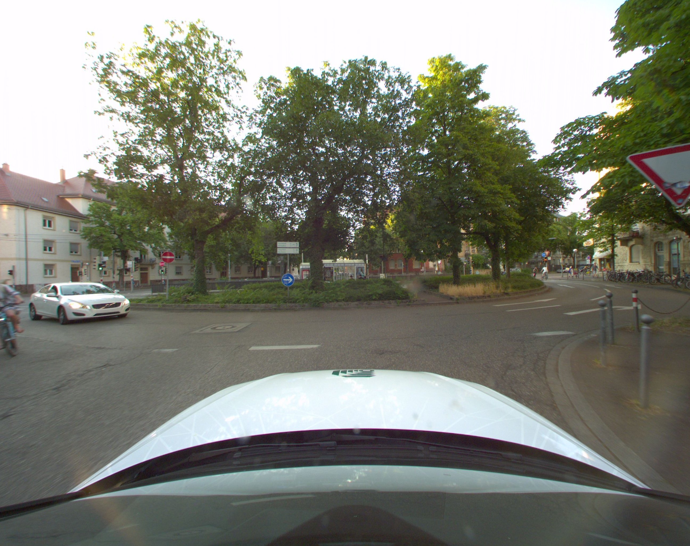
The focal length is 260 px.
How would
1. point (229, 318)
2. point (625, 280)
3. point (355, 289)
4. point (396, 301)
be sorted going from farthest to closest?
point (625, 280)
point (355, 289)
point (396, 301)
point (229, 318)

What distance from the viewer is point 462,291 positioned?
13.2m

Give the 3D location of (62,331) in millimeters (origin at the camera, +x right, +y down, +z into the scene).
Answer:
(-8694, 1794, 7818)

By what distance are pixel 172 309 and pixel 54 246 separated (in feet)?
121

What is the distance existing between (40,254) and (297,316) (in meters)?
42.5

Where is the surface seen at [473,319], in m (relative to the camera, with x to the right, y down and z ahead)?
(3.75, 1.43, 7.82)

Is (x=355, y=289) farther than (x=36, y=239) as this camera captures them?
No

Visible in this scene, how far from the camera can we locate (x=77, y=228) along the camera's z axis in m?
36.3

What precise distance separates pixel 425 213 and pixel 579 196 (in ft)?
29.1

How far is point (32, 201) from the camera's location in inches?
1253

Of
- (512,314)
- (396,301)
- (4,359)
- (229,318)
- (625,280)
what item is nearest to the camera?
(4,359)

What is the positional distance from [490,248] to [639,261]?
21.9 metres

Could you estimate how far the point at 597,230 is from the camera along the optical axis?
27.6 metres

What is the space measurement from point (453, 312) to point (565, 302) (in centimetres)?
585

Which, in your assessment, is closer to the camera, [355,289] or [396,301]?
[396,301]

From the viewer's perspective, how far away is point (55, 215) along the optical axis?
110 feet

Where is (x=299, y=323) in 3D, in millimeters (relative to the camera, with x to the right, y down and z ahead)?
(-1556, 1568, 7893)

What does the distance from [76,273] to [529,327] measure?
5270cm

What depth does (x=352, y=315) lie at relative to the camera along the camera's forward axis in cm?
935

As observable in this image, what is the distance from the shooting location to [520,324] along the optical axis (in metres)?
7.07

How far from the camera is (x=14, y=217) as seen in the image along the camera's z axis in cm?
2925

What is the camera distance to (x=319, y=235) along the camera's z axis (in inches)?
545

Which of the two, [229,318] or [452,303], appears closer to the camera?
[229,318]
